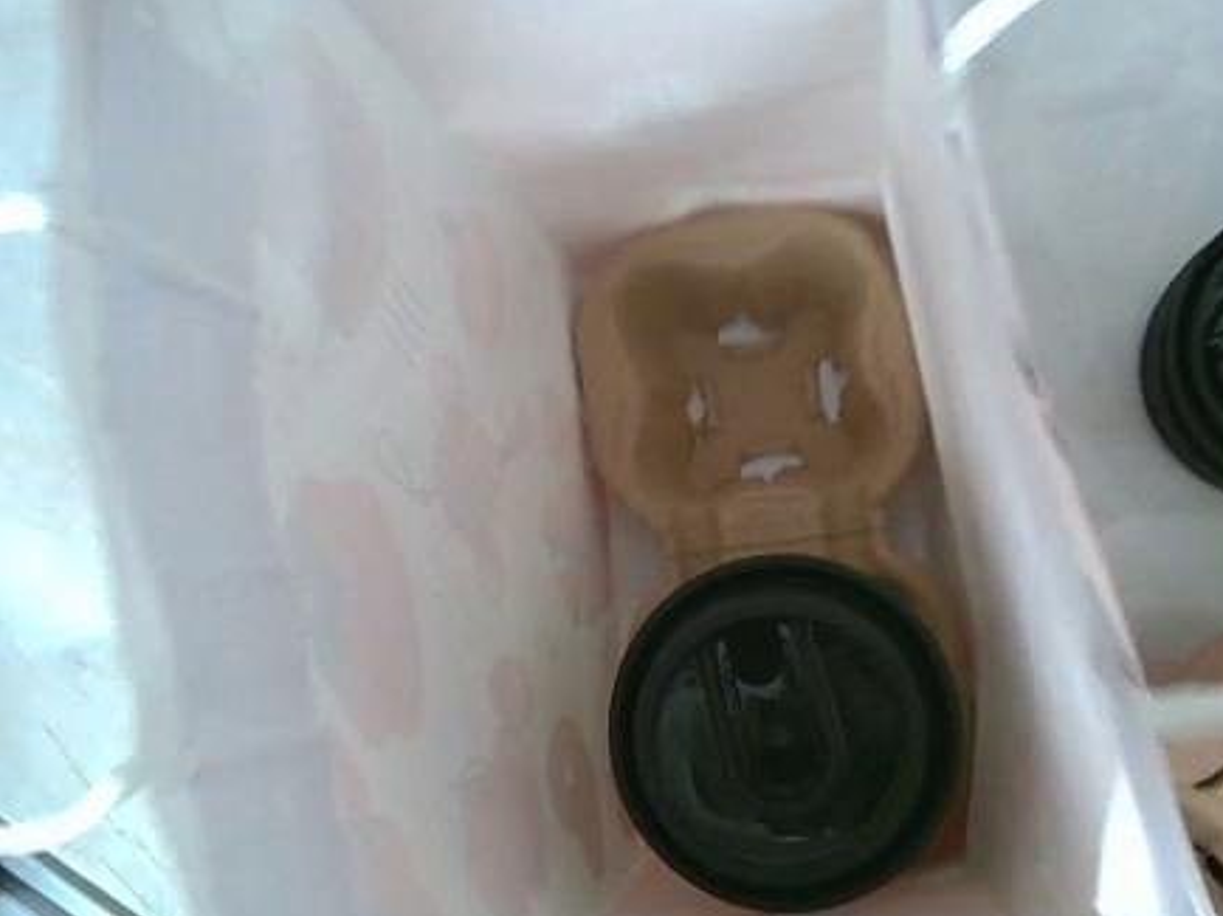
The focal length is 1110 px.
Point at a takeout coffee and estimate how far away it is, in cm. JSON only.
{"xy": [784, 734], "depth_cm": 27.0}
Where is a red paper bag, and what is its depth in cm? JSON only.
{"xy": [294, 604], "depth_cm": 19.0}
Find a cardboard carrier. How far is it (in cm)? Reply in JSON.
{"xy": [745, 376], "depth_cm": 39.1}
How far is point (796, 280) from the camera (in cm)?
36.6
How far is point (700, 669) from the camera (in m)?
0.271
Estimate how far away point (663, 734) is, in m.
0.274
